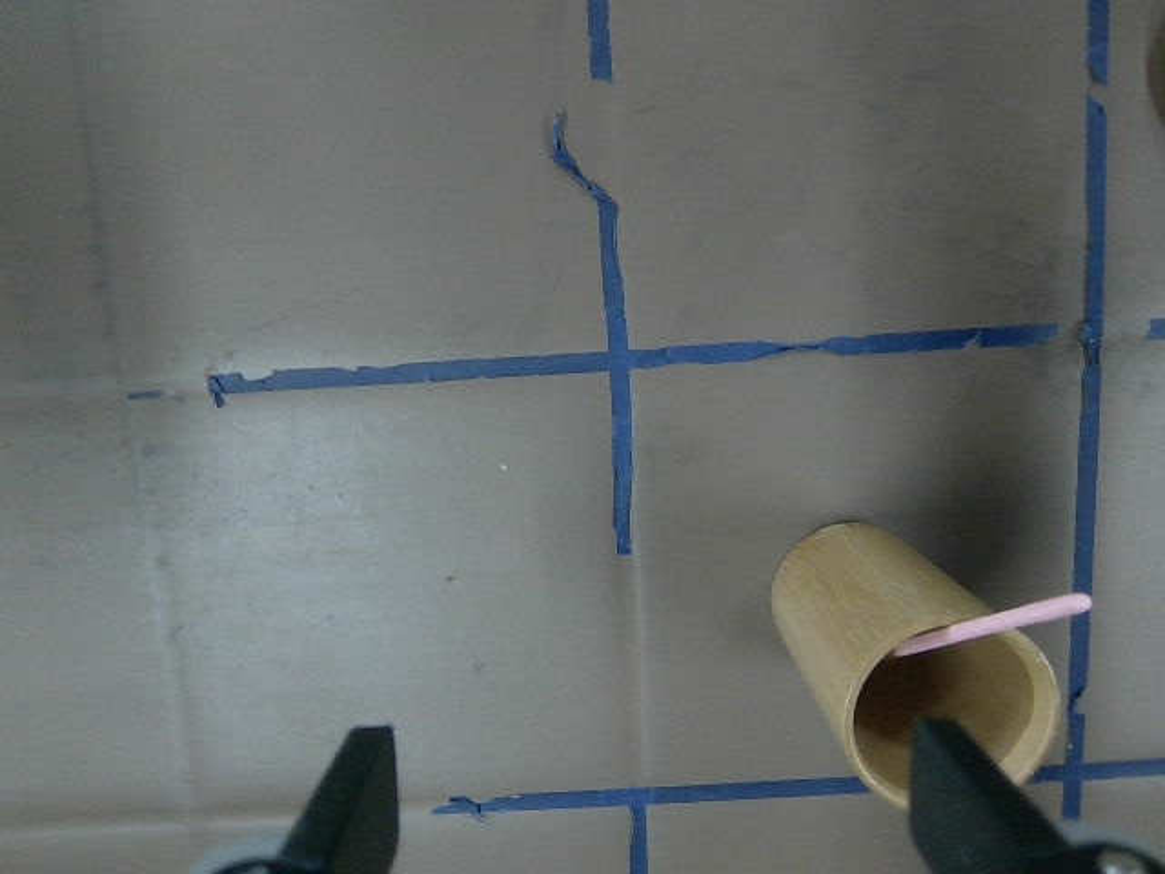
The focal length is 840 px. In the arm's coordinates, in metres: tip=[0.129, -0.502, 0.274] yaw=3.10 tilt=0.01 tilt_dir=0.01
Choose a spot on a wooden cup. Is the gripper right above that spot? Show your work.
Wooden cup: at (856, 592)
Where the gripper would land: (619, 500)
Offset right in the picture ~ 0.098 m
Offset up in the picture ~ -0.027 m
Picture right, in the arm's axes = (cos(yaw), sin(yaw)) = (cos(3.10), sin(3.10)) = (-0.999, 0.042)
Picture up, in the arm's axes = (-sin(yaw), cos(yaw)) = (-0.042, -0.999)
Move = offset right * picture right + offset up * picture up = 0.098 * (-0.999, 0.042) + (-0.027) * (-0.042, -0.999) = (-0.097, 0.031) m
New position = tip + move = (0.129, -0.502) + (-0.097, 0.031) = (0.032, -0.471) m
Distance to move = sqrt((-0.097)**2 + 0.031**2) = 0.102 m
Lined up (within 0.02 m)? 0.102 >= 0.02, so no
